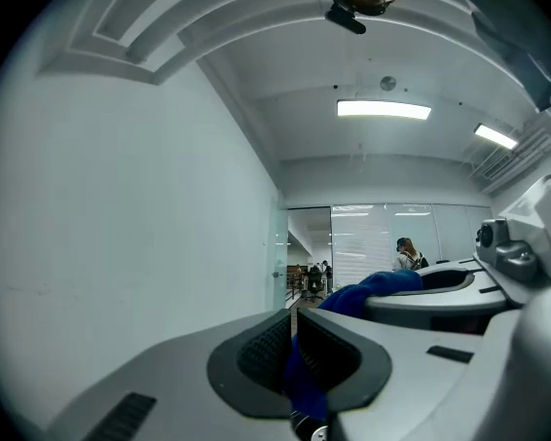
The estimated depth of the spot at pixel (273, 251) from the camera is 2.2 metres.
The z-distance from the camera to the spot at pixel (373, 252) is 2.3 metres.
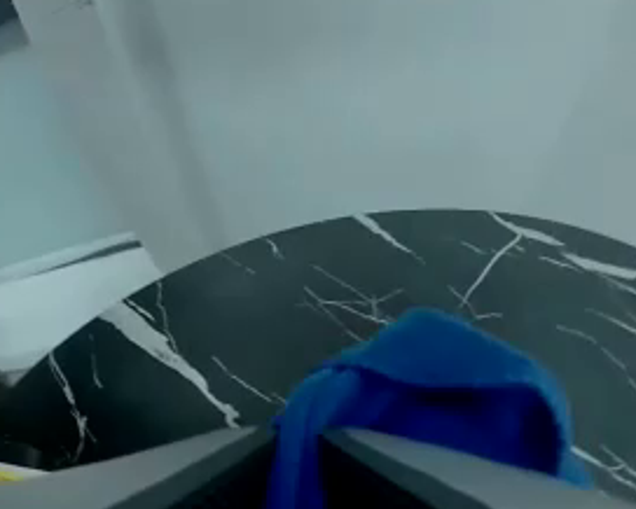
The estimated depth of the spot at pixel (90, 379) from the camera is 0.2 metres.
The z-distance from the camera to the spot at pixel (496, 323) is 0.2 metres.
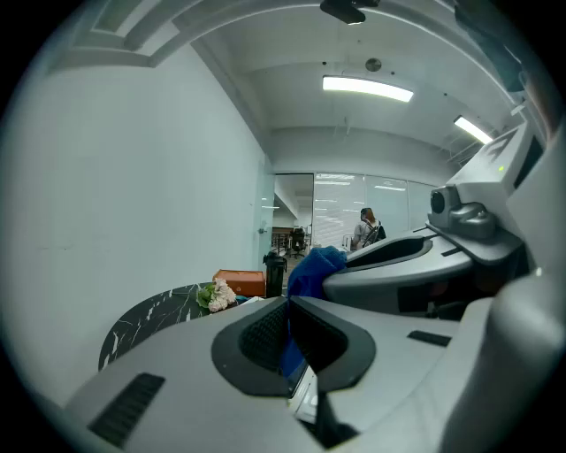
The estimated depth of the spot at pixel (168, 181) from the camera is 0.7 metres.
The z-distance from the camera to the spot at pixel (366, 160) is 2.4 metres.
